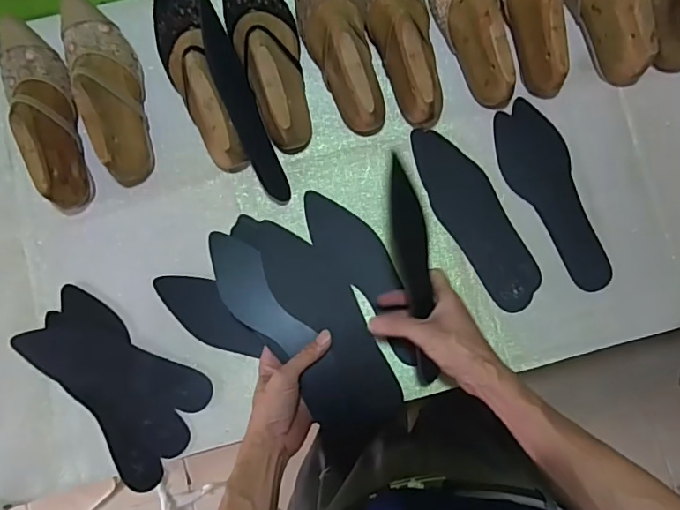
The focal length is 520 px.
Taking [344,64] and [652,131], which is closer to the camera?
[344,64]

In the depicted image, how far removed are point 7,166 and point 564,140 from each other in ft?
2.461

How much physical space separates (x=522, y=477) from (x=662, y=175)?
0.451 m

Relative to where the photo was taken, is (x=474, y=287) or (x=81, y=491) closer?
(x=474, y=287)

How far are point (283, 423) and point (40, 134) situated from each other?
440mm

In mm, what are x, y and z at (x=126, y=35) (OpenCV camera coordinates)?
(-293, -302, 732)

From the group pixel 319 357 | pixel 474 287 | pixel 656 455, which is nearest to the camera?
pixel 319 357

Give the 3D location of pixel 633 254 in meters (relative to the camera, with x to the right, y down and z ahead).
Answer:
(0.393, -0.001, 0.671)

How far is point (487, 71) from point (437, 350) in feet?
1.200

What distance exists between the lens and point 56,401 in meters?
0.681

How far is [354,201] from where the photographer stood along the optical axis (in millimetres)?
696

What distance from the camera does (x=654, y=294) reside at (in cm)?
66.5

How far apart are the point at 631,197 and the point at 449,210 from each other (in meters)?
0.254

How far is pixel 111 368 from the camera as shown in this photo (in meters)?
0.678

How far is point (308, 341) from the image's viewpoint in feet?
1.930

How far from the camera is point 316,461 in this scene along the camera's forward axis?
0.697 meters

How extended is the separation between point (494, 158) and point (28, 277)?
0.638m

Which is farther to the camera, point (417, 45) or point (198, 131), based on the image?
point (198, 131)

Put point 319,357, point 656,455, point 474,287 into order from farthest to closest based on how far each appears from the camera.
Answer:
point 656,455
point 474,287
point 319,357

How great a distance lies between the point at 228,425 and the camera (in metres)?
0.661

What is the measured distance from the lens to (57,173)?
641 mm

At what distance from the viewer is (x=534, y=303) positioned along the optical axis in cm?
66.3

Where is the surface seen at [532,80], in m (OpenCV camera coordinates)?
(0.260, -0.235, 0.684)
